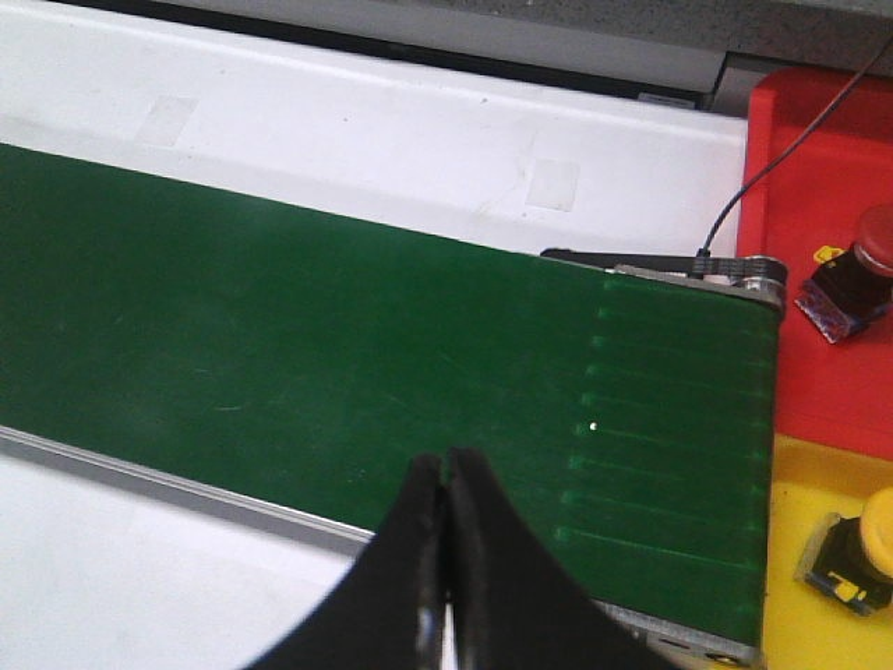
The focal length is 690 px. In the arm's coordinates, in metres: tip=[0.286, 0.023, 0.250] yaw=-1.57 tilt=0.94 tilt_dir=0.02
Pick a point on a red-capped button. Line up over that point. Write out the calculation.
Red-capped button: pixel (854, 279)
Where the gripper would land: (470, 648)
Error right in the picture ≈ 0.199 m
Error up in the picture ≈ 0.169 m
Picture right, in the arm's axes = (cos(yaw), sin(yaw)) = (cos(-1.57), sin(-1.57)) = (0.001, -1.000)
Picture up, in the arm's axes = (-sin(yaw), cos(yaw)) = (1.000, 0.001)
Move = error right × picture right + error up × picture up = 0.199 × (0.001, -1.000) + 0.169 × (1.000, 0.001) = (0.169, -0.199) m
New position = tip + move = (0.286, 0.023) + (0.169, -0.199) = (0.455, -0.176) m
Length of the move = √(0.169² + (-0.199)²) = 0.261 m
Lined up before moving (within 0.02 m)? 0.261 ≥ 0.02, so no
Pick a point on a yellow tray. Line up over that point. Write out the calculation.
Yellow tray: pixel (809, 482)
Where the gripper would land: (470, 648)
Error right in the picture ≈ 0.170 m
Error up in the picture ≈ 0.081 m
Picture right, in the arm's axes = (cos(yaw), sin(yaw)) = (cos(-1.57), sin(-1.57)) = (0.001, -1.000)
Picture up, in the arm's axes = (-sin(yaw), cos(yaw)) = (1.000, 0.001)
Move = error right × picture right + error up × picture up = 0.170 × (0.001, -1.000) + 0.081 × (1.000, 0.001) = (0.081, -0.170) m
New position = tip + move = (0.286, 0.023) + (0.081, -0.170) = (0.367, -0.147) m
Length of the move = √(0.081² + (-0.170)²) = 0.188 m
Lined up before moving (within 0.02 m)? 0.188 ≥ 0.02, so no
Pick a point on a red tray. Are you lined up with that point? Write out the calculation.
Red tray: pixel (825, 155)
Where the gripper would land: (470, 648)
Error right in the picture ≈ 0.239 m
Error up in the picture ≈ 0.296 m
Picture right, in the arm's axes = (cos(yaw), sin(yaw)) = (cos(-1.57), sin(-1.57)) = (0.001, -1.000)
Picture up, in the arm's axes = (-sin(yaw), cos(yaw)) = (1.000, 0.001)
Move = error right × picture right + error up × picture up = 0.239 × (0.001, -1.000) + 0.296 × (1.000, 0.001) = (0.296, -0.239) m
New position = tip + move = (0.286, 0.023) + (0.296, -0.239) = (0.582, -0.216) m
Length of the move = √(0.296² + (-0.239)²) = 0.380 m
Lined up (within 0.02 m)? 0.380 ≥ 0.02, so no
